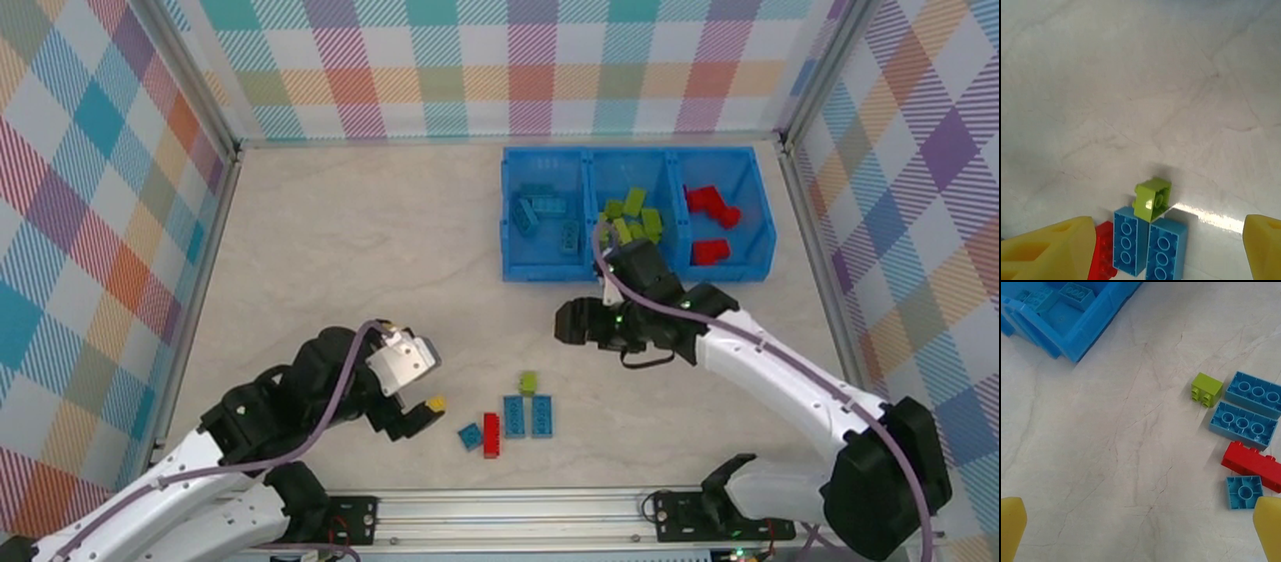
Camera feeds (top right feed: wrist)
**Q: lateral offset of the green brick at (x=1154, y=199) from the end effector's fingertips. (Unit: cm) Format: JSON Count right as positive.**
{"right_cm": -1.1}

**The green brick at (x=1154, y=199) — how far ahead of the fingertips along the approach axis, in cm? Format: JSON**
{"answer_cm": 9.3}

